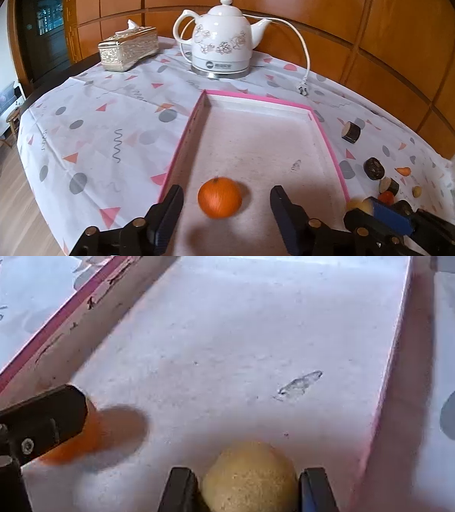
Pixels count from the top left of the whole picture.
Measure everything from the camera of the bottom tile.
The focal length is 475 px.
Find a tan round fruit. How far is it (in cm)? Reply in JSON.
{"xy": [248, 504], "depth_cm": 10.7}
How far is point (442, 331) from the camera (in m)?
0.233
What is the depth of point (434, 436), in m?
0.194
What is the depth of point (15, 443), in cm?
13.3
